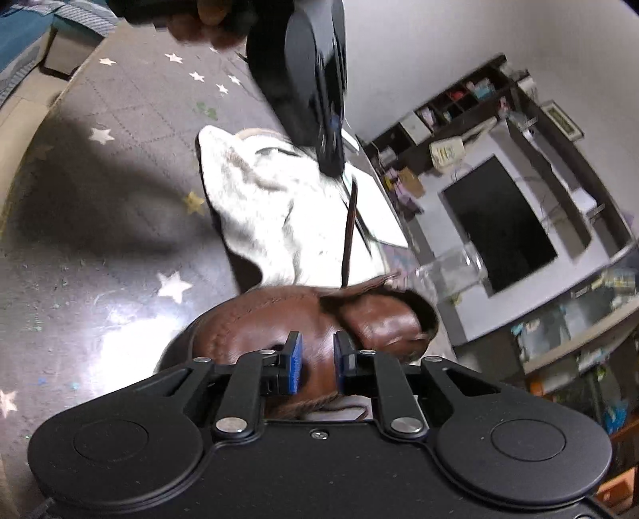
Q1. How far does the spot at (x=258, y=282) lie from the point of view of this shot?
A1. approx. 240 mm

Q2. Can you tell me which is farther away, the spot at (x=67, y=242) or the spot at (x=156, y=37)?
A2. the spot at (x=156, y=37)

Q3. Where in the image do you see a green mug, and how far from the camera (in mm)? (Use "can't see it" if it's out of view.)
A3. can't see it

Q4. what's the real distance the spot at (x=481, y=149) to the shoe seen at (x=304, y=315)
(Use "can't see it" if it's out of view.)
A4. approx. 2634 mm

